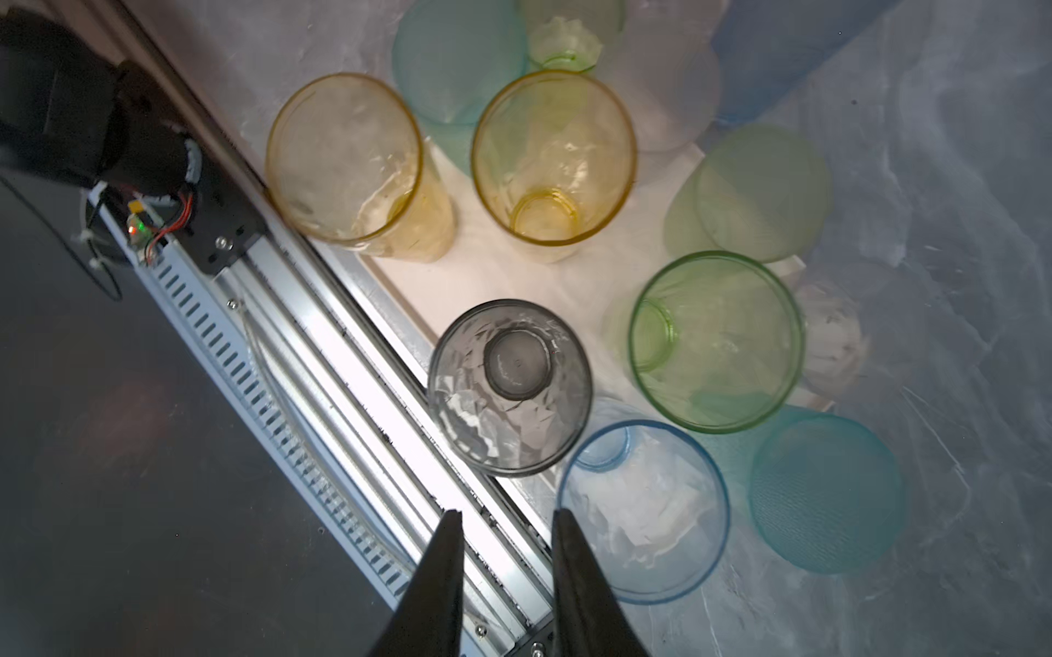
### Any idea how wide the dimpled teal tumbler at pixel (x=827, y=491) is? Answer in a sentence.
The span of the dimpled teal tumbler at pixel (x=827, y=491) from edge to edge is 3.1 inches.

